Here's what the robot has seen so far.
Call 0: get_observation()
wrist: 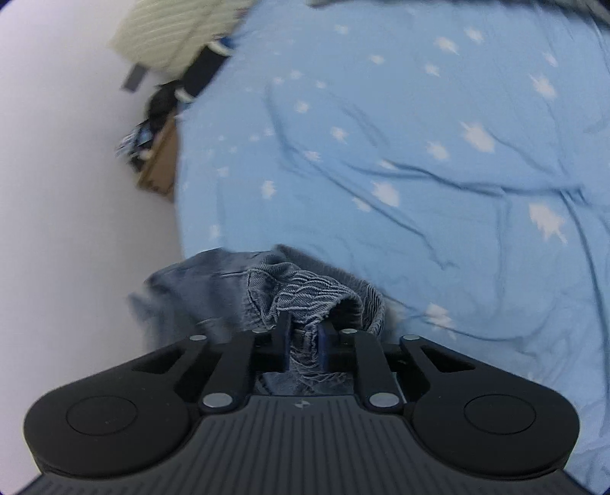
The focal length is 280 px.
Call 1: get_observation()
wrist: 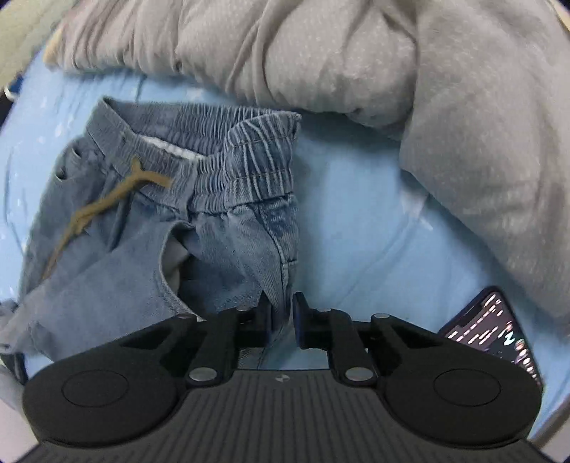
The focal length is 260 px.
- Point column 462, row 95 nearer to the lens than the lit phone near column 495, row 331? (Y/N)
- Y
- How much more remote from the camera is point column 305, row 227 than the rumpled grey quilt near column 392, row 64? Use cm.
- 9.8 centimetres
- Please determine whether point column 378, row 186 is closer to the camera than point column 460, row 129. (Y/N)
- N
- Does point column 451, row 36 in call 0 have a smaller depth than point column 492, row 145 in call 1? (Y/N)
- N
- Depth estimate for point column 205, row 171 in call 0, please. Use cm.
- 69.2 centimetres
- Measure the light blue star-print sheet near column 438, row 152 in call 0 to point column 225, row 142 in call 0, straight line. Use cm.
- 52.9 centimetres
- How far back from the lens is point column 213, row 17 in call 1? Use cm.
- 16.6 centimetres
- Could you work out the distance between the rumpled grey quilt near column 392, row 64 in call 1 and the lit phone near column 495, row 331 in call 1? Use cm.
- 23.0 centimetres
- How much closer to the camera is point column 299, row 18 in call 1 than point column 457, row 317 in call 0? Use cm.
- 9.1 centimetres
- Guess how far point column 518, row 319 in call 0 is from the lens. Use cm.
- 19.1 centimetres
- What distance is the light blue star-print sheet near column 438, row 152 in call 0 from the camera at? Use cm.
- 27.7 centimetres
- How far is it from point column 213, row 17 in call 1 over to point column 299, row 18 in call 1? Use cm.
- 8.2 centimetres
